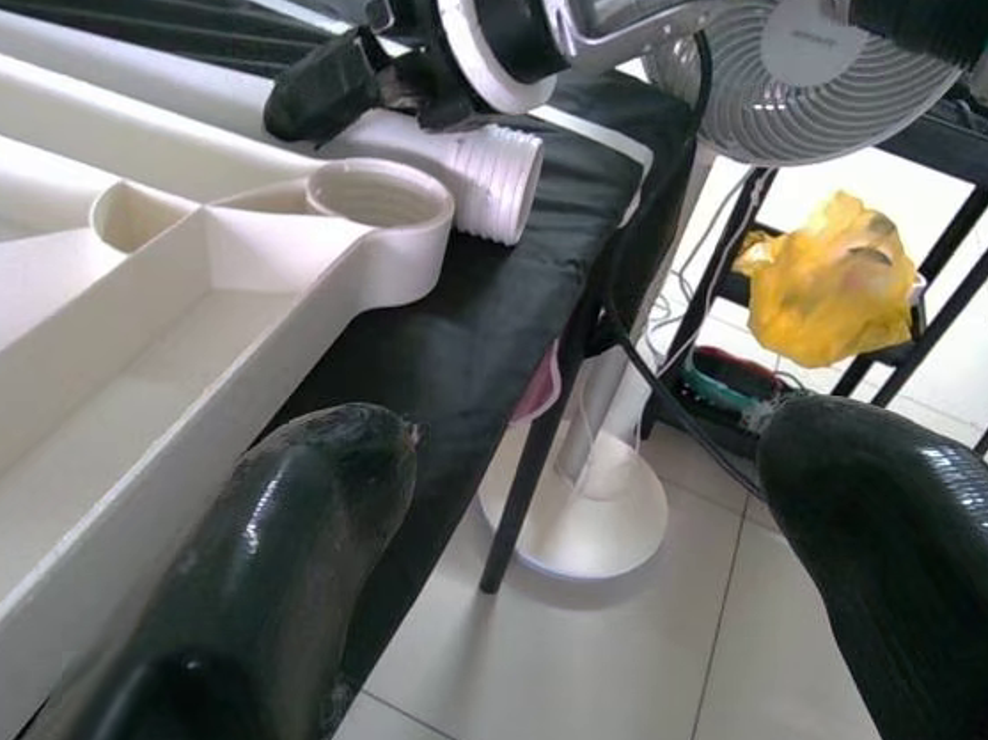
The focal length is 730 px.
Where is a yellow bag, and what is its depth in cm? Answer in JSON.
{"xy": [829, 274], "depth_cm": 101.7}
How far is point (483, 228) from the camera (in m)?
0.306
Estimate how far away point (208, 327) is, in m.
0.223
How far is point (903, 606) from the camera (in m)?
0.070
